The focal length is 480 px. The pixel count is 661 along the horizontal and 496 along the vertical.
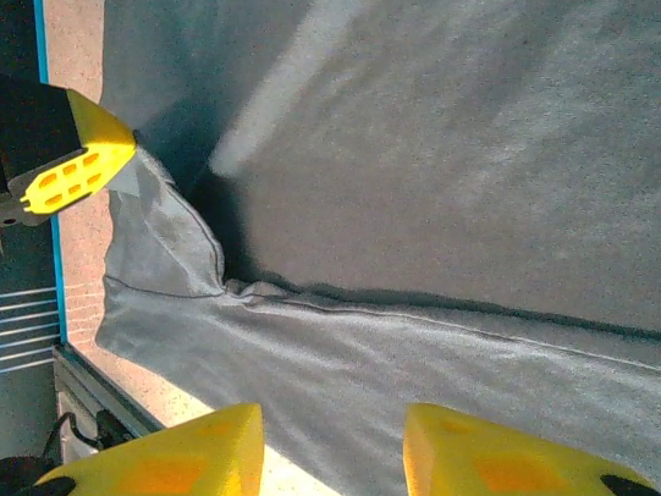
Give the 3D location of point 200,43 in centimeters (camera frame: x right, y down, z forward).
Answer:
(-8.9, -14.1, 32.8)

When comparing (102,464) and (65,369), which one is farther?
(65,369)

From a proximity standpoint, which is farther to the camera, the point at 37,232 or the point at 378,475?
the point at 37,232

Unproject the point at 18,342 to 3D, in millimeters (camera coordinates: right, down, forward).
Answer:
(-453, 138, 684)

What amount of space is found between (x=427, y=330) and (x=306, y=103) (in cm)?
13.3

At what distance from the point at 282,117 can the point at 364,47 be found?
0.221ft

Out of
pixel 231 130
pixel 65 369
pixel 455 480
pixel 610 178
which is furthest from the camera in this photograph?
pixel 65 369

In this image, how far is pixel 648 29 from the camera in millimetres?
145

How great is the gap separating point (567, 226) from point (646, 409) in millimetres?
65

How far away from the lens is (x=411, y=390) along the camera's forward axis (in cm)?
22.5

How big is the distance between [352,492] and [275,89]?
23.0 cm

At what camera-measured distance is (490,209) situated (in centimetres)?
18.7

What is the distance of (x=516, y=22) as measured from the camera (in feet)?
0.565

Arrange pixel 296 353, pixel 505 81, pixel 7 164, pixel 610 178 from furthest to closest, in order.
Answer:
pixel 296 353, pixel 7 164, pixel 505 81, pixel 610 178

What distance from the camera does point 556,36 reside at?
0.535 ft

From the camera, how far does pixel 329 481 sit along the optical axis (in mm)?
275

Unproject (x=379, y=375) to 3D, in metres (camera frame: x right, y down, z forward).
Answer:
(0.024, 0.064, 0.240)

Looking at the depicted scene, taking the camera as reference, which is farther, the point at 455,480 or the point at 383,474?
the point at 383,474

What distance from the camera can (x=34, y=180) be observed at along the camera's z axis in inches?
8.59

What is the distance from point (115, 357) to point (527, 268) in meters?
0.477

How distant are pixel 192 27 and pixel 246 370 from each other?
0.797ft

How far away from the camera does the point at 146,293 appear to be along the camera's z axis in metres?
0.428

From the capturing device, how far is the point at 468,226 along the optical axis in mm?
195
